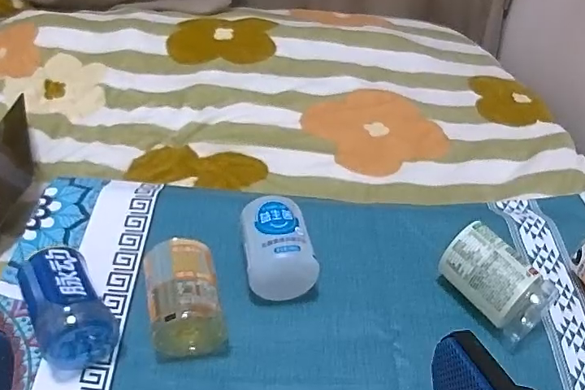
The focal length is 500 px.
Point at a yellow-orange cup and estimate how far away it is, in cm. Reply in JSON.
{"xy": [185, 310], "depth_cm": 35.7}
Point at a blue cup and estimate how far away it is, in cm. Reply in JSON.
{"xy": [67, 306], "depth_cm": 34.9}
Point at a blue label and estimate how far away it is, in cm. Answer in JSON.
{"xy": [279, 249], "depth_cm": 39.9}
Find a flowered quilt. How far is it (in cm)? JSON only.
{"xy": [230, 97], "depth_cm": 101.6}
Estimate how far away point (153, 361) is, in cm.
38.5
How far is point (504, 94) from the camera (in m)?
1.056
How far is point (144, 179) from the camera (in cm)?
83.8
